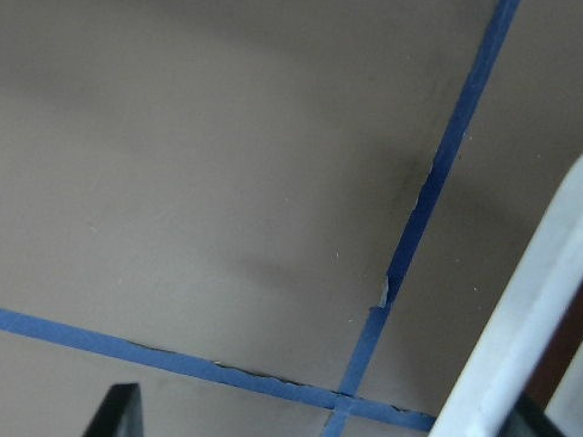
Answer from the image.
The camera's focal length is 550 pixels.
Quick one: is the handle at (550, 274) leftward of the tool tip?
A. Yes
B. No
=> B. No
